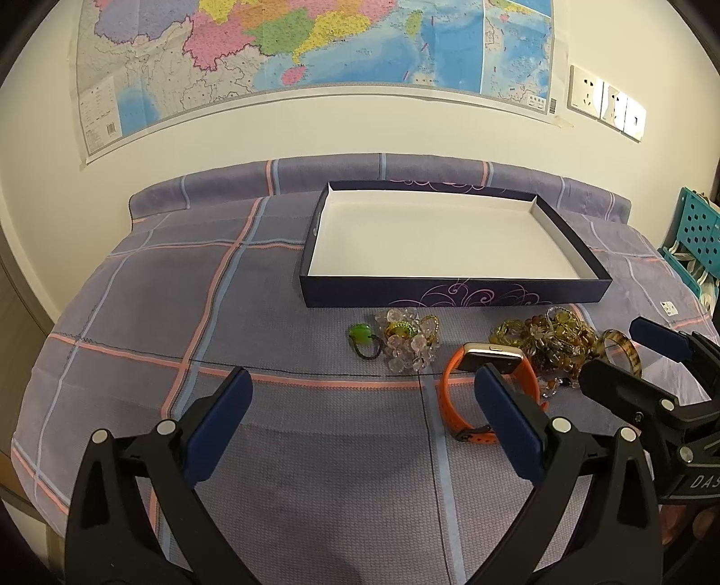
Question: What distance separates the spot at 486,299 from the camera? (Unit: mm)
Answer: 209mm or so.

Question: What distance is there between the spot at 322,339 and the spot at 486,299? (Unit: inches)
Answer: I get 5.2in.

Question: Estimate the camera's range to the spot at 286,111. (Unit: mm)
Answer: The spot at 286,111 sits about 341mm away.

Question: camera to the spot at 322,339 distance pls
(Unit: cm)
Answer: That's 19.4cm.

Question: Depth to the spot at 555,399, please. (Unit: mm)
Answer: Approximately 149mm.

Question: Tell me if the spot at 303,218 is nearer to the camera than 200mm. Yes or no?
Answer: no

